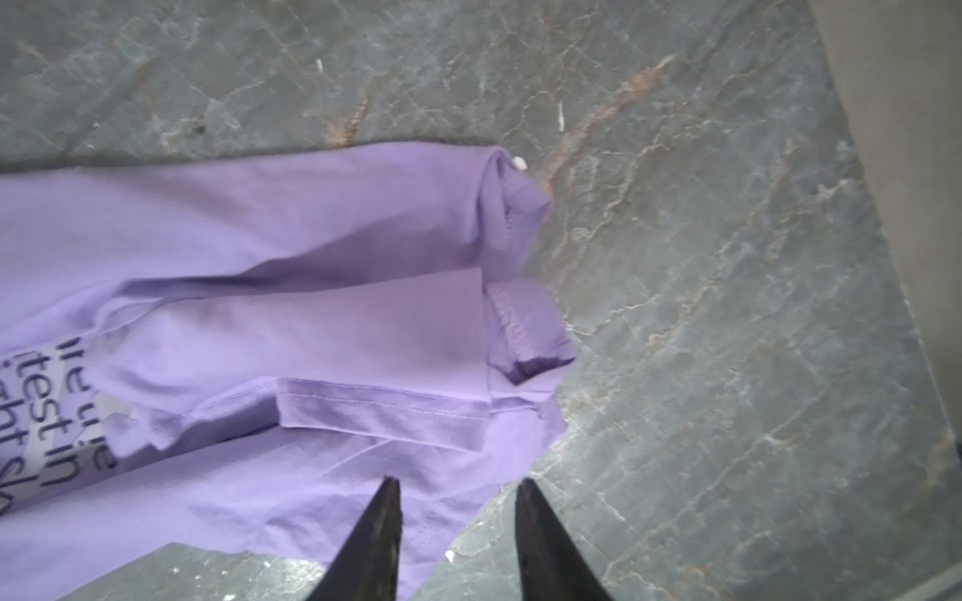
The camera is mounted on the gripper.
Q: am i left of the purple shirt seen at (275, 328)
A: no
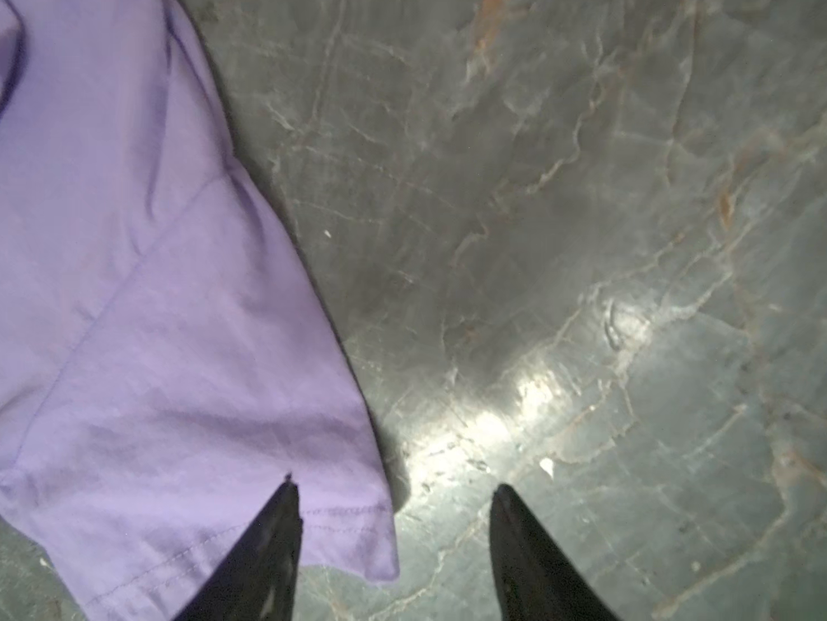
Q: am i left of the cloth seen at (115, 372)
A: no
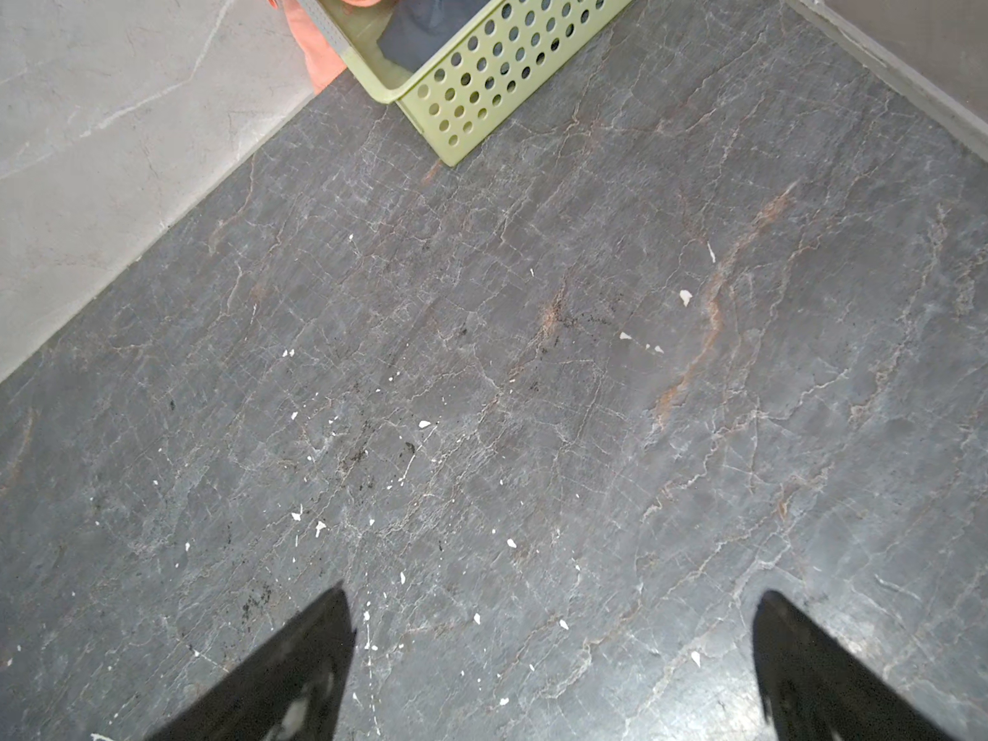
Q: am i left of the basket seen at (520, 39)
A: no
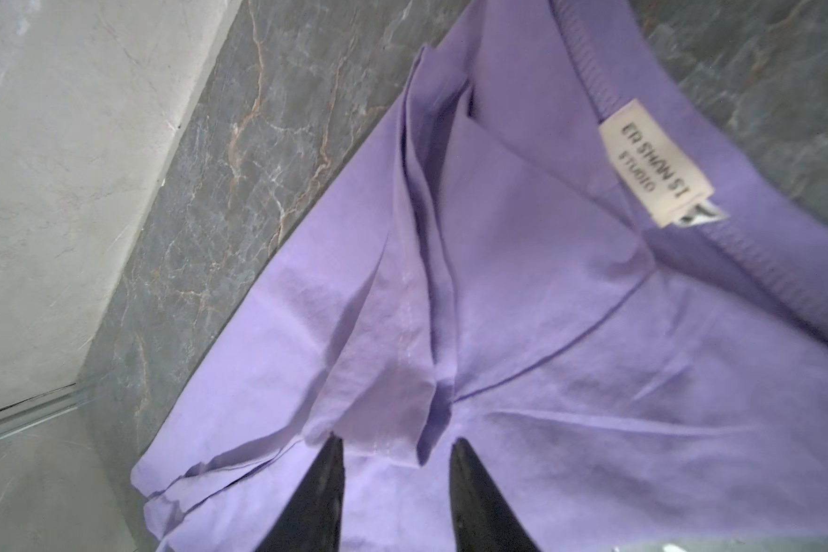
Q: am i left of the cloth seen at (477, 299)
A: yes
